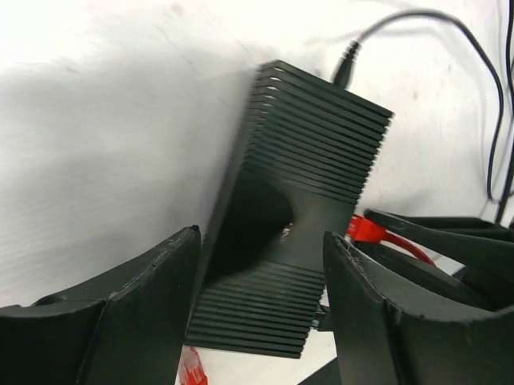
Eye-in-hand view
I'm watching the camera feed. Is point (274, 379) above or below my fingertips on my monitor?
Below
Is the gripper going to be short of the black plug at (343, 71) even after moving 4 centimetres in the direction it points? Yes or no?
Yes
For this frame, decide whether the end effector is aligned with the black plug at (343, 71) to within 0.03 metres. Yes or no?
No
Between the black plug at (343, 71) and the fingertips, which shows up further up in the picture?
The black plug at (343, 71)
